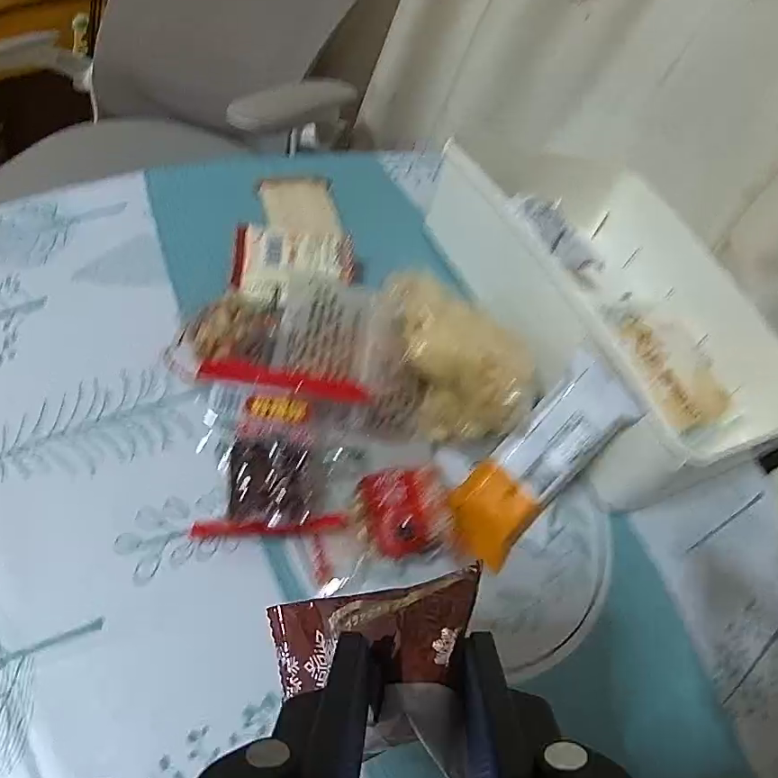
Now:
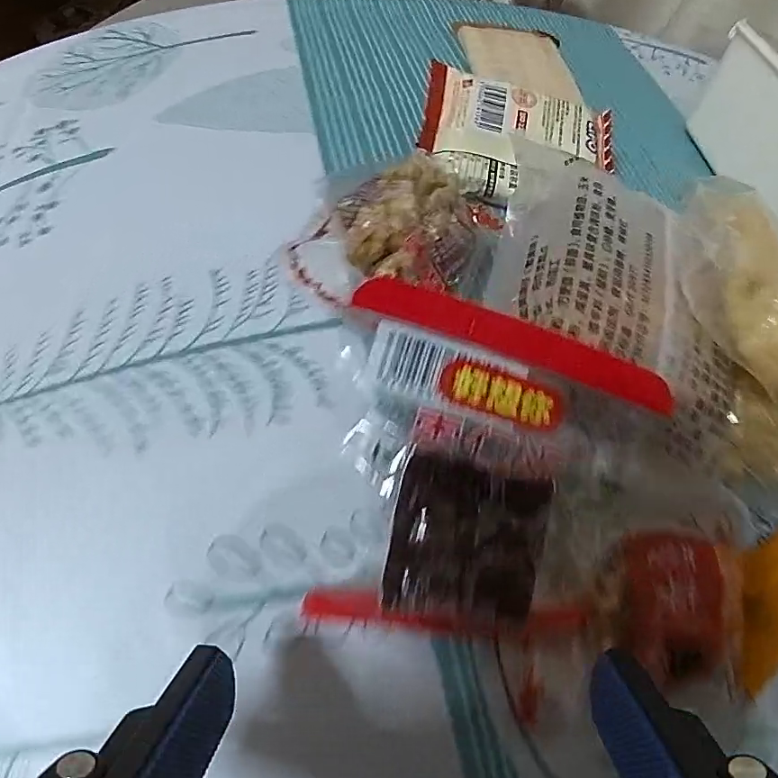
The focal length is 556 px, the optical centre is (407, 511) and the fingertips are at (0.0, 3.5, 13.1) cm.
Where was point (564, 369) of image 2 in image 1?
[306, 390]
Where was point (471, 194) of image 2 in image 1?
[264, 307]
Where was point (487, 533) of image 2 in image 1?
[277, 478]
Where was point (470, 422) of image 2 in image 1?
[261, 424]
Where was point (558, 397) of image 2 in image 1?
[307, 405]
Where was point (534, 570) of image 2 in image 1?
[305, 492]
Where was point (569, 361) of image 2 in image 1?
[308, 386]
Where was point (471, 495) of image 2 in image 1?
[267, 460]
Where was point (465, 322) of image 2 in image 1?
[255, 376]
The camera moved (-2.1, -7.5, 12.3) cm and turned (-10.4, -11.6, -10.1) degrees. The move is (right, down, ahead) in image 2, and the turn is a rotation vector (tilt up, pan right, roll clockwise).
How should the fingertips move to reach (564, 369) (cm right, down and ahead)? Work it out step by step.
In image 1: (306, 390)
Lens distortion: too large to triangulate
Estimated depth ≈ 13.1 cm
Right of the camera ≈ 3.9 cm
Down from the camera ≈ -3.5 cm
Offset = (right, down, depth) − fingertips = (3.9, -3.5, 13.1) − (0.0, 3.5, 13.1) = (3.9, -7.0, 0.0) cm
Between the fingers? no
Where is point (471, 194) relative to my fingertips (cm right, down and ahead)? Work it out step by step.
In image 1: (264, 307)
Lens distortion: too large to triangulate
Estimated depth ≈ 18.6 cm
Right of the camera ≈ 2.4 cm
Down from the camera ≈ -12.1 cm
Offset = (right, down, depth) − fingertips = (2.4, -12.1, 18.6) − (0.0, 3.5, 13.1) = (2.4, -15.6, 5.5) cm
Between the fingers? no
